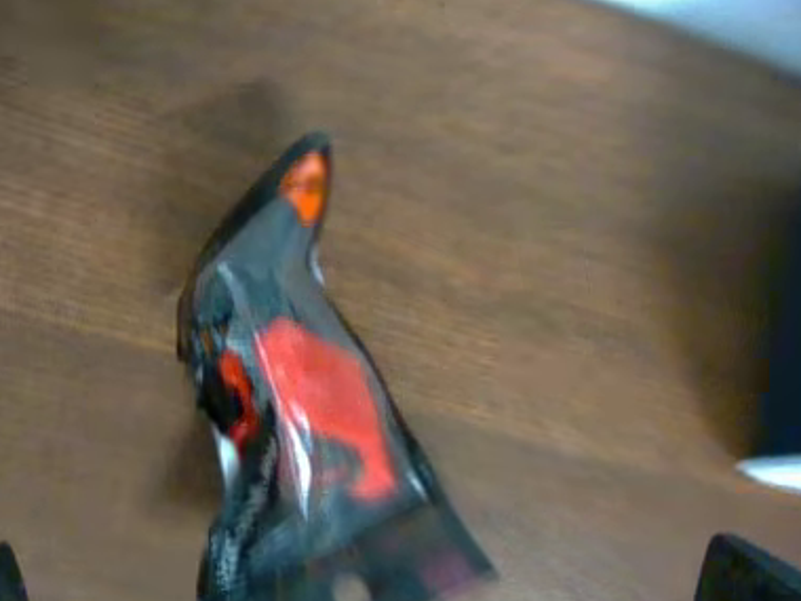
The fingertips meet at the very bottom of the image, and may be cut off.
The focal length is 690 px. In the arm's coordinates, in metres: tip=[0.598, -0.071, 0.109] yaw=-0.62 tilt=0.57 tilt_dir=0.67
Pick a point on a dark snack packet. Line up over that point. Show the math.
Dark snack packet: pixel (338, 547)
Spot straight below the gripper: (307, 493)
Gap right in the image ~ 0.010 m
Gap up in the image ~ -0.015 m
Image right, in the arm's axes = (cos(yaw), sin(yaw)) = (cos(-0.62), sin(-0.62)) = (0.814, -0.581)
Image up, in the arm's axes = (-sin(yaw), cos(yaw)) = (0.581, 0.814)
Move = gap right * image right + gap up * image up = 0.010 * (0.814, -0.581) + (-0.015) * (0.581, 0.814) = (-0.001, -0.018) m
Goal = tip + move = (0.598, -0.071) + (-0.001, -0.018) = (0.597, -0.089) m
Distance to move = sqrt((-0.001)**2 + (-0.018)**2) = 0.018 m
Lined up before the move (within 0.02 m)? 0.018 < 0.02, so yes
